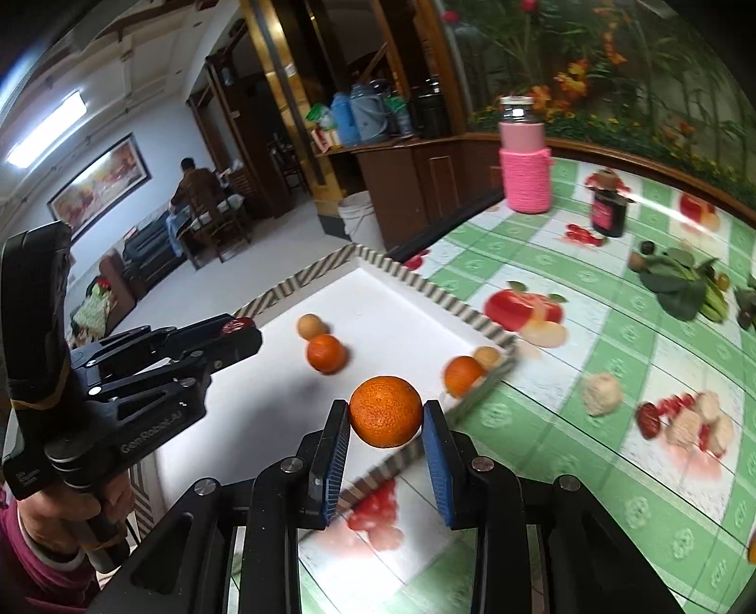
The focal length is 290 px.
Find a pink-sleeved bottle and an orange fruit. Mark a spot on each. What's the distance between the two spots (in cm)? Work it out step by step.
Pink-sleeved bottle: at (523, 154), depth ≈ 31.7 cm
Orange fruit: at (384, 405), depth ≈ 10.9 cm
Gap across the image ≈ 34.8 cm
Depth gap = 31.7 - 10.9 = 20.8 cm
Straight-line distance = √(gap across the image² + depth gap²) = √(34.8² + 20.8²) = 40.5 cm
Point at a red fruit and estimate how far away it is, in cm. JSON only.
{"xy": [510, 308], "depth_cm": 26.4}
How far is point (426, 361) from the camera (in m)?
0.239
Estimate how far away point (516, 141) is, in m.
0.313
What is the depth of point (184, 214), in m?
2.680
